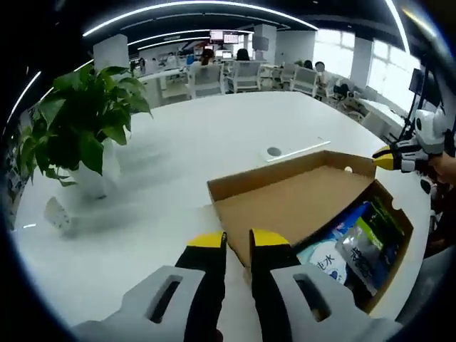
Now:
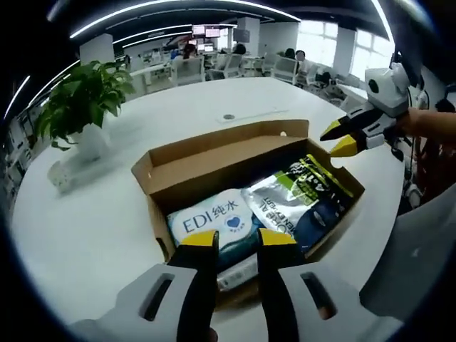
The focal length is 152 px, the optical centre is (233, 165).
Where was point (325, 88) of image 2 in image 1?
[342, 101]
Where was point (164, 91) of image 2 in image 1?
[183, 103]
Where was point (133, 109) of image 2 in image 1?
[148, 126]
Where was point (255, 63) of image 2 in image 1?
[273, 72]
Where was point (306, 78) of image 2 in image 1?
[325, 89]
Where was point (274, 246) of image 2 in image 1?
on the gripper
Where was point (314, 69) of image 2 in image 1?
[333, 81]
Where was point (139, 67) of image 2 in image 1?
[154, 70]
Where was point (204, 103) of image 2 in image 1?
[238, 126]
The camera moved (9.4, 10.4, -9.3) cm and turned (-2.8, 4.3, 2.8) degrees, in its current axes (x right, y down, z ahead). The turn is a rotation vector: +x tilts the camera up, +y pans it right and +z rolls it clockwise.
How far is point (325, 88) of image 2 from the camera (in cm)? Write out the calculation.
Same point in image 1: (342, 101)
Lens distortion: too large to triangulate
Estimated depth ≈ 347.1 cm
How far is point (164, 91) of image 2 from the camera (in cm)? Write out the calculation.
Same point in image 1: (183, 103)
Lens distortion: too large to triangulate
Estimated depth ≈ 78.8 cm
